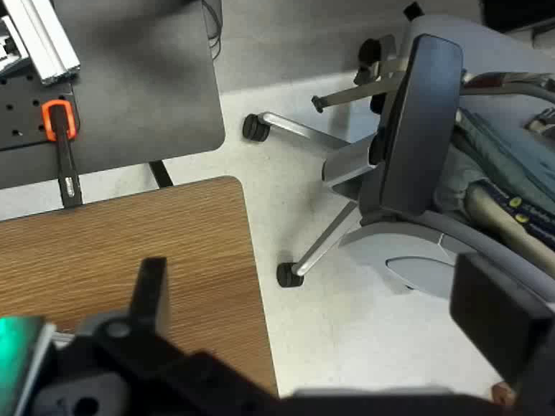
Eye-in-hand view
The spot at pixel column 98, row 377 is at a depth of one hundred six millimetres.
The spot at pixel column 133, row 90 sits five hundred fifty-four millimetres from the camera.
In this image, the depth of the spot at pixel column 146, row 180 is roughly one thousand seventy-five millimetres.
The spot at pixel column 288, row 232 appears at a camera distance of one thousand four hundred millimetres.
From the viewpoint of this photo, the spot at pixel column 456, row 219 is seven hundred forty-seven millimetres away.
Measured from the camera, the spot at pixel column 154, row 262 is one hundred forty-four millimetres away.
From the viewpoint of this photo, the spot at pixel column 29, row 40 is four hundred eighty-eight millimetres away.
